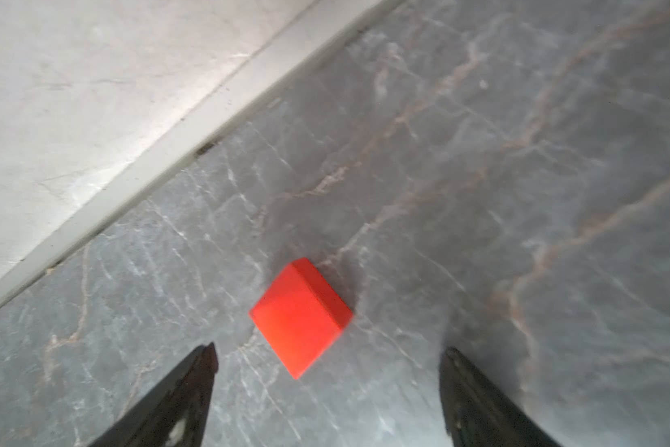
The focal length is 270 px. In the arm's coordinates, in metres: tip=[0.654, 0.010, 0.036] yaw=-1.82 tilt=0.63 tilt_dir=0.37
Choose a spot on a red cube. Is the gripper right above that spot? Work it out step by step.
Red cube: pixel (300, 316)
Spot straight below the gripper: (329, 352)
Offset right in the image ≈ -0.011 m
Offset up in the image ≈ 0.012 m
Image right, in the arm's axes = (cos(yaw), sin(yaw)) = (cos(-1.82), sin(-1.82)) = (-0.247, -0.969)
Image up, in the arm's axes = (-sin(yaw), cos(yaw)) = (0.969, -0.247)
Move = offset right · image right + offset up · image up = -0.011 · (-0.247, -0.969) + 0.012 · (0.969, -0.247) = (0.014, 0.008) m
New position = tip + move = (0.654, 0.010) + (0.014, 0.008) = (0.668, 0.018) m
Distance to move = √(0.014² + 0.008²) = 0.016 m
Lined up (within 0.02 m)? 0.016 < 0.02, so yes
